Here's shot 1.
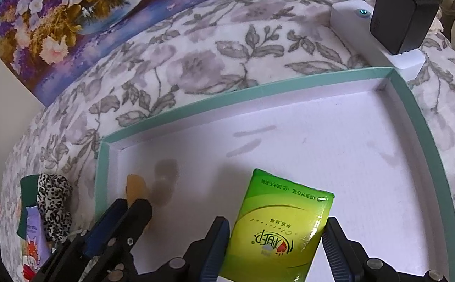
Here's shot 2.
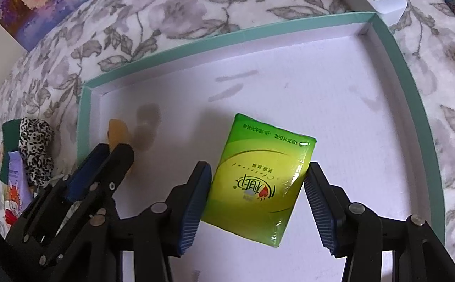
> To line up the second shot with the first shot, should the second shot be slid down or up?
down
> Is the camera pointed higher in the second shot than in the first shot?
no
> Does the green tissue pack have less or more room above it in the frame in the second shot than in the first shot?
less
